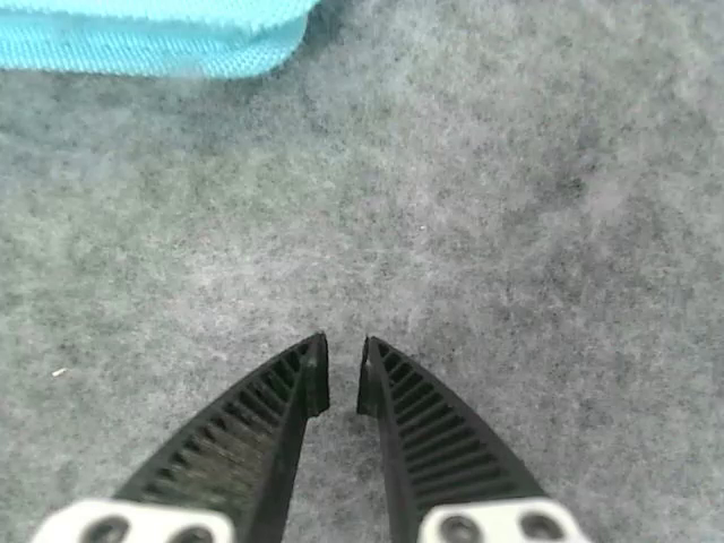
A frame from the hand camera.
Query: For this image, determine the depth of the point at (273, 230). Answer in inches. Answer in JSON.
Result: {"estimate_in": 5.5}
Query: Need depth of the point at (293, 241) from the camera. Answer in inches. Answer in JSON.
Result: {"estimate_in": 5.5}
Query: How far would I have to move to get from the point at (210, 283) to the point at (439, 299) in a straight line? Answer in inches. Answer in JSON.
Result: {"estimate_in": 2.5}
Query: What's the distance to the point at (184, 289) from the camera position? Answer in inches. Answer in JSON.
Result: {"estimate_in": 5.3}
Query: How far away from the viewer does the point at (439, 299) sit? Answer in inches. Answer in JSON.
Result: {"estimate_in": 5.6}
Query: What distance separates the point at (123, 299) from the camera? Answer in inches. Answer in JSON.
Result: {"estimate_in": 5.2}
Query: what is distance of the point at (71, 206) to the camera
Answer in inches. Answer in JSON.
Result: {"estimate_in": 5.3}
